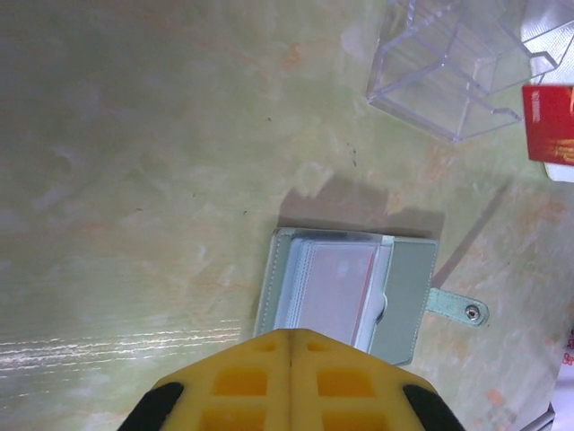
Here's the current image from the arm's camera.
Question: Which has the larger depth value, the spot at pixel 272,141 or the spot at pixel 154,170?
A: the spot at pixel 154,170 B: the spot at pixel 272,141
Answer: B

